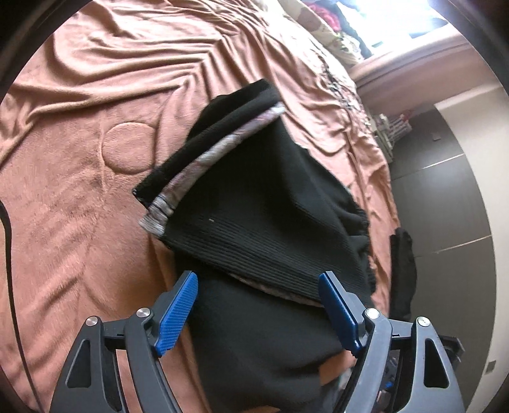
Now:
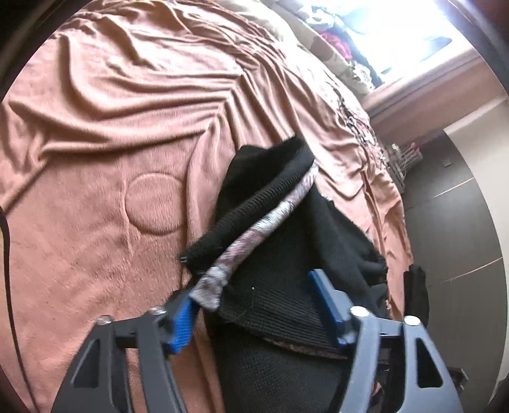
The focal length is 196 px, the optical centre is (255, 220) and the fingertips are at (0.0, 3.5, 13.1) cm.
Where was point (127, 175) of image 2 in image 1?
[105, 125]
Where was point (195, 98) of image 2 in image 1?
[172, 59]
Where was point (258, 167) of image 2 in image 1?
[220, 110]
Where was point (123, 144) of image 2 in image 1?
[101, 99]
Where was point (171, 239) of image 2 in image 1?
[142, 177]
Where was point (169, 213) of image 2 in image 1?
[141, 154]
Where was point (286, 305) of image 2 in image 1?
[250, 240]
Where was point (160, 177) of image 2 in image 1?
[135, 125]
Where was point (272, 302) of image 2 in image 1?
[235, 236]
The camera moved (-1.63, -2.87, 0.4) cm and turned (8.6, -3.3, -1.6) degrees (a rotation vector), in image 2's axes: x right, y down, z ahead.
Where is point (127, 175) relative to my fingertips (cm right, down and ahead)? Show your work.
Match in image 1: (105, 125)
Lens distortion: too large to triangulate
Depth by eye ≈ 12.4 cm
Right of the camera ≈ -9.8 cm
Down from the camera ≈ -3.5 cm
From the fingertips = (right, down, depth) - fingertips = (-9.8, -3.5, 12.4) - (0.0, 3.5, 13.1) = (-9.8, -7.0, -0.7) cm
Between the fingers? no
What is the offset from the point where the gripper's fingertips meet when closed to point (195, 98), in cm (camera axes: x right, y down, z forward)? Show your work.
Match in image 1: (172, 59)
Lens distortion: too large to triangulate
Depth by eye ≈ 19.3 cm
Right of the camera ≈ -7.1 cm
Down from the camera ≈ -14.6 cm
From the fingertips = (right, down, depth) - fingertips = (-7.1, -14.6, 19.3) - (0.0, 3.5, 13.1) = (-7.1, -18.1, 6.2) cm
Between the fingers? no
